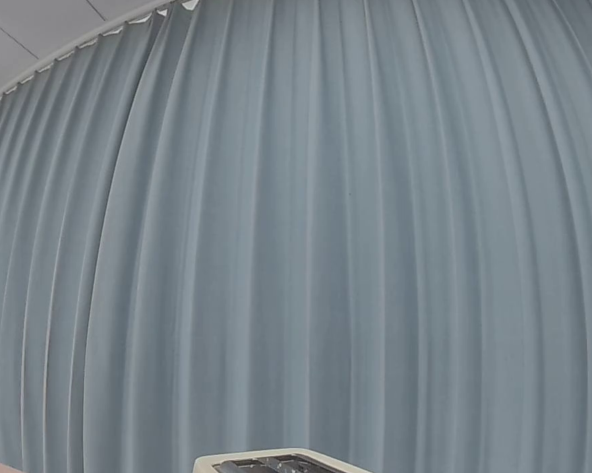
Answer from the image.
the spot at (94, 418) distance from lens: 0.991 m
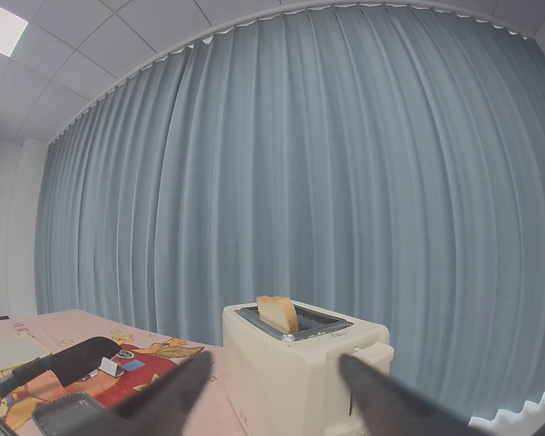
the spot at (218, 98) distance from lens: 1.312 m
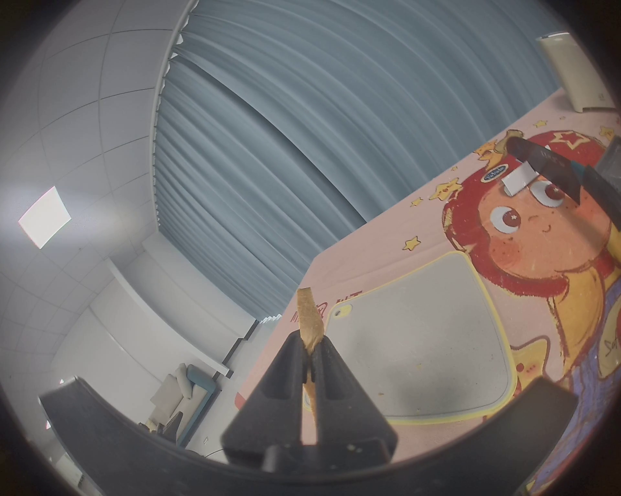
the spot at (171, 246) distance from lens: 2.779 m
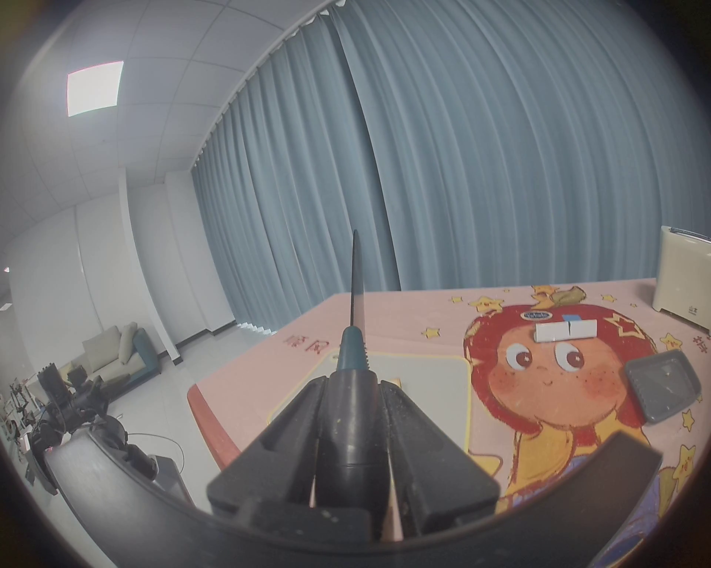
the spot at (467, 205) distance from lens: 0.801 m
